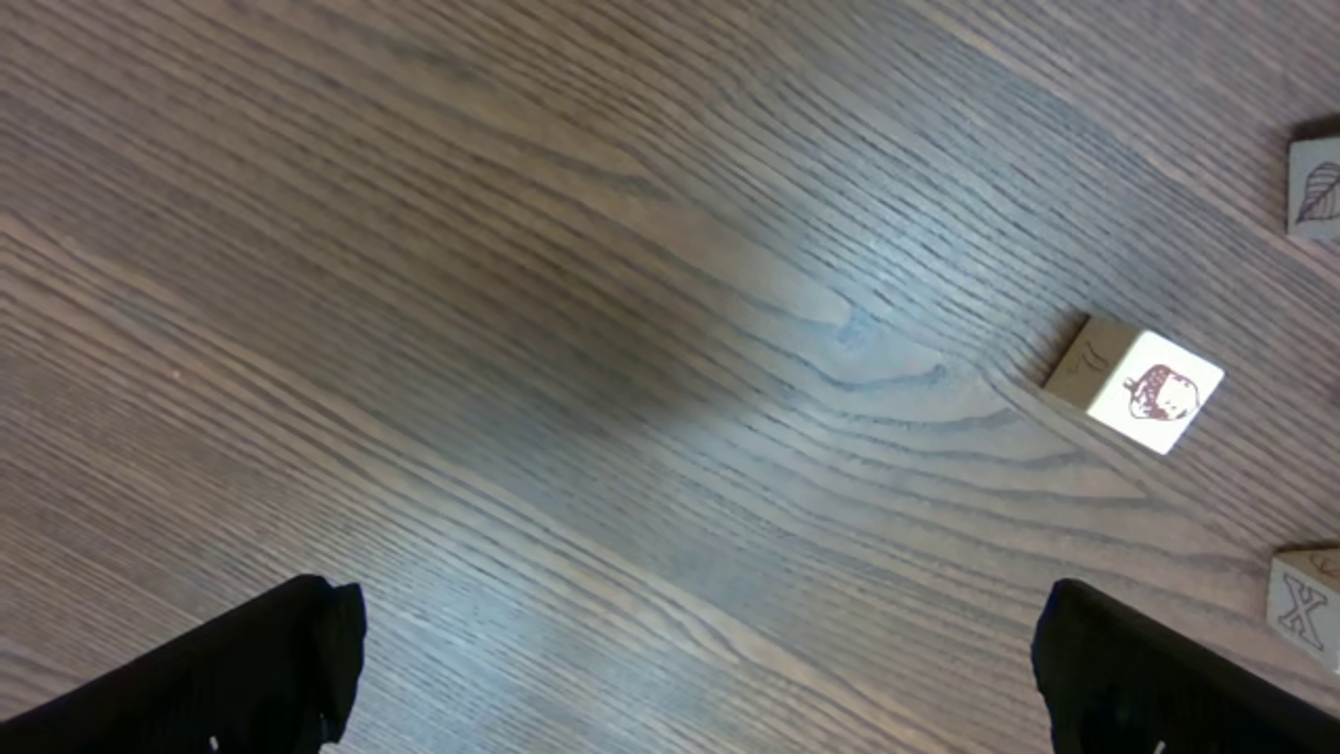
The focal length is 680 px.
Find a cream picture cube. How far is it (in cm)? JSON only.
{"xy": [1305, 568], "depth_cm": 23.9}
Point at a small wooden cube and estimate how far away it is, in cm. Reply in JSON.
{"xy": [1133, 378], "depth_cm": 20.6}
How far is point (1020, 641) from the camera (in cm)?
26.2
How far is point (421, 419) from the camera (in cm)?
24.4
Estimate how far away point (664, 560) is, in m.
0.26
